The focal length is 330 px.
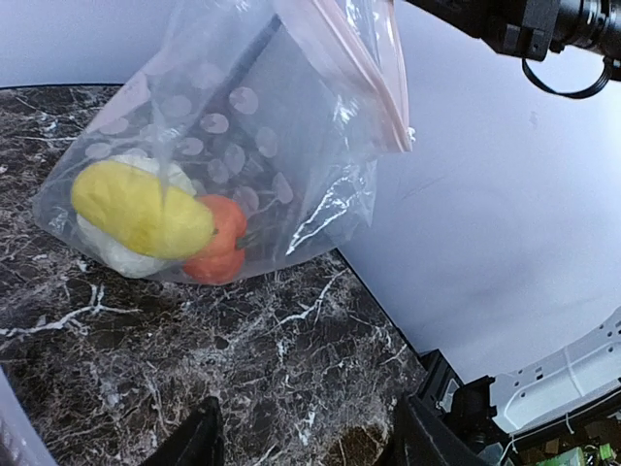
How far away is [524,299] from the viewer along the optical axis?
480 millimetres

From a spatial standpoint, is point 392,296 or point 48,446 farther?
point 392,296

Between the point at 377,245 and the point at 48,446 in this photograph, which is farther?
the point at 377,245

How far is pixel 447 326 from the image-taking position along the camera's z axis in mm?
571

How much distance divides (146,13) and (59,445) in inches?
23.48

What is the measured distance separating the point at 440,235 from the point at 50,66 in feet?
2.348

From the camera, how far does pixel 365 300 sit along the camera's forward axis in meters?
0.541

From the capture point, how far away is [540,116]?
0.405 m

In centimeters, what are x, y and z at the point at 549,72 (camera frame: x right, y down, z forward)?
(38.6, -25.2, 37.6)

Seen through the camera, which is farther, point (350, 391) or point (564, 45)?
point (350, 391)

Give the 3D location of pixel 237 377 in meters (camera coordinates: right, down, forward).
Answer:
(-0.068, 0.151, 0.325)

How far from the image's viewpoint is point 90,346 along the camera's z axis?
25.0 centimetres

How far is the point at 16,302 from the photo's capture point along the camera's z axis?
0.724 feet

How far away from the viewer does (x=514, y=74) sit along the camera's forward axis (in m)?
0.410

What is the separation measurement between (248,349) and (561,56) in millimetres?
617

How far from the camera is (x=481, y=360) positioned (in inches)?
21.38

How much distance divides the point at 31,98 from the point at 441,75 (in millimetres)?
645

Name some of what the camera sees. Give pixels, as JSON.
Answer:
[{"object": "orange tomato", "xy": [221, 244]}]
